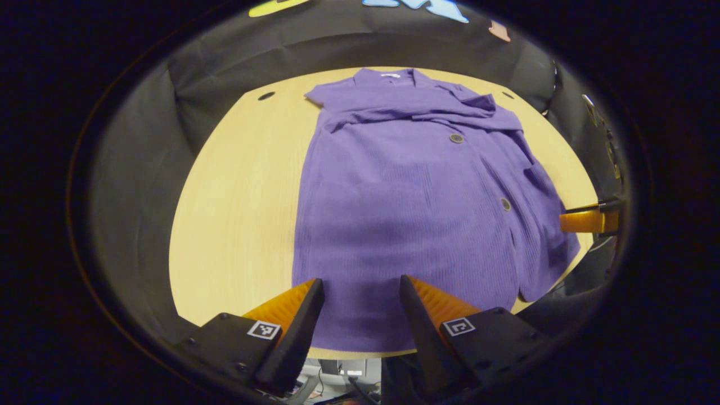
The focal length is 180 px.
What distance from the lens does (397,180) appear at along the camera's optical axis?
0.21 meters

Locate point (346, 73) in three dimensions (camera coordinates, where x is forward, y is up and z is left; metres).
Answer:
(0.483, 0.546, 0.049)

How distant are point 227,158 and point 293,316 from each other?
36.7cm

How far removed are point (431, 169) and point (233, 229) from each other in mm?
283

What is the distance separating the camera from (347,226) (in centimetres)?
18.7

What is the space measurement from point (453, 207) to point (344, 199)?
12.7 centimetres

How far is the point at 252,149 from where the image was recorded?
11.32 inches

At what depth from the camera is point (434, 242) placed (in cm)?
17.1

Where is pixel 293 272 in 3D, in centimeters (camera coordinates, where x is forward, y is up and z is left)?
(16.9, -8.0, 7.0)

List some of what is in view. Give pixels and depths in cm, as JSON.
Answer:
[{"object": "pale wooden desk", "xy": [242, 185], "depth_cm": 24.1}]

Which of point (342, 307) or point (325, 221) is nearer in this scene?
point (342, 307)

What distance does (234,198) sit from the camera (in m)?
0.23

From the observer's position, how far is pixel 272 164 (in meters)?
0.26

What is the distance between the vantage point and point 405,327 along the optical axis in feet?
0.43

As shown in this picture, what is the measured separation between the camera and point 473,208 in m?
0.18

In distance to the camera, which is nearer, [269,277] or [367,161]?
[269,277]

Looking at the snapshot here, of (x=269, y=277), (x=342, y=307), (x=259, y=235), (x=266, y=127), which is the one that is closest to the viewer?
(x=342, y=307)

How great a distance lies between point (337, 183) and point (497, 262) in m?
0.22
